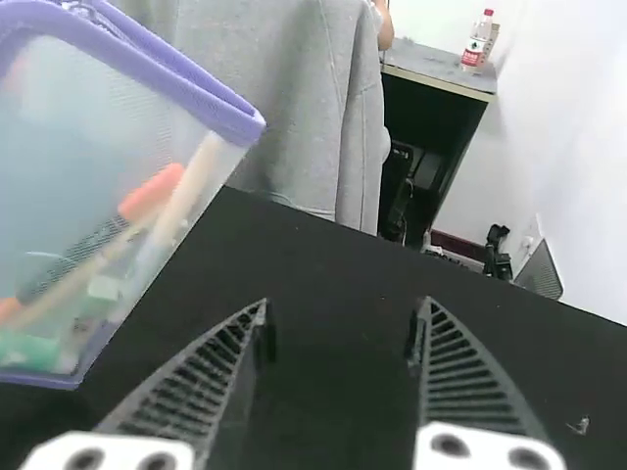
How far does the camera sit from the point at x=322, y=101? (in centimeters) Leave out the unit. 59.4
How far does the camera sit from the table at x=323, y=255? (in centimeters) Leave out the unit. 47.1
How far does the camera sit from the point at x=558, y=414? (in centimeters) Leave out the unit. 37.3
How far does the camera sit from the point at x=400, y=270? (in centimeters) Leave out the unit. 47.6
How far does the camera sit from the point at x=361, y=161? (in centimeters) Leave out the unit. 61.8
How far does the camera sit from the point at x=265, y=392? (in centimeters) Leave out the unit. 33.0
